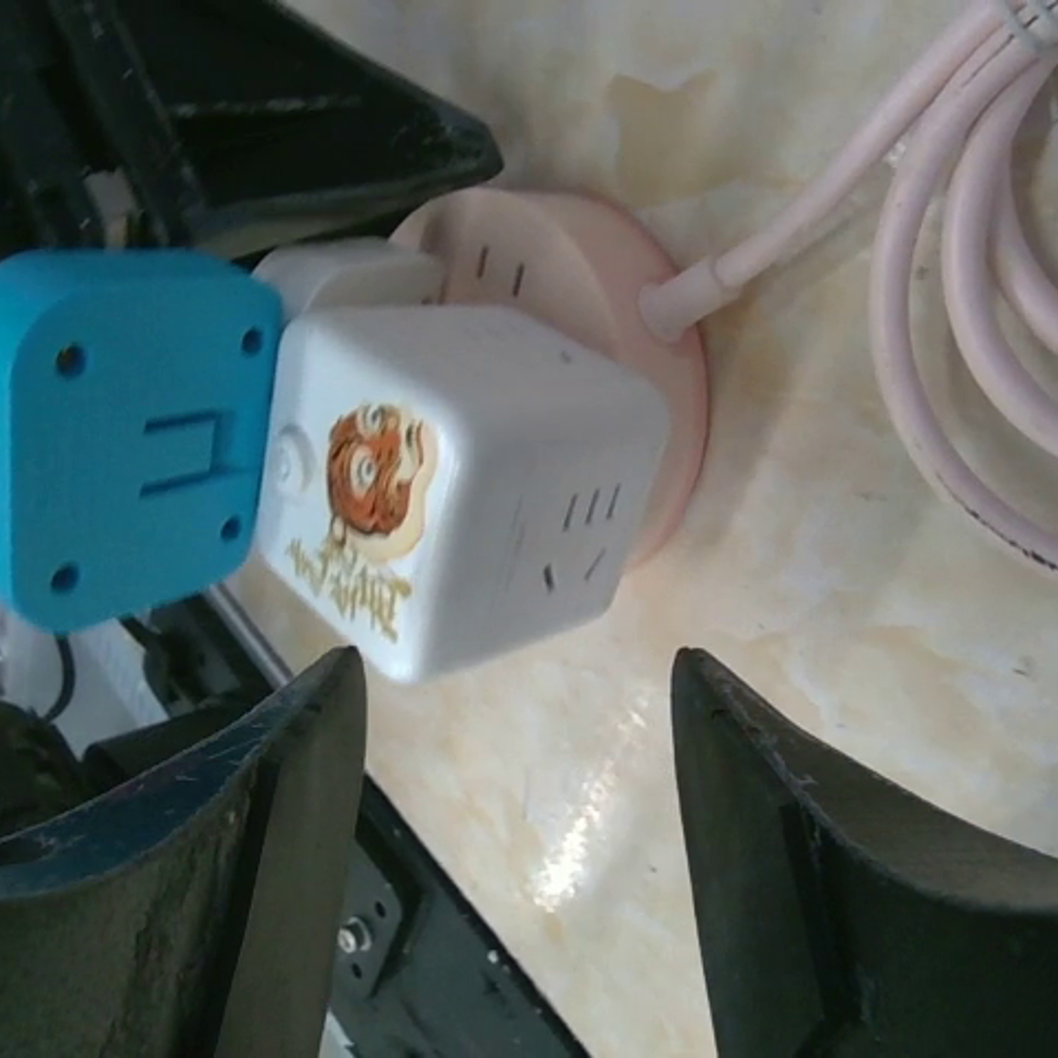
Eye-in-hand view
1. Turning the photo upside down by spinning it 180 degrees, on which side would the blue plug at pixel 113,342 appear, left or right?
right
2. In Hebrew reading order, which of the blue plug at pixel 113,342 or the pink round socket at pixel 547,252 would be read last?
the blue plug
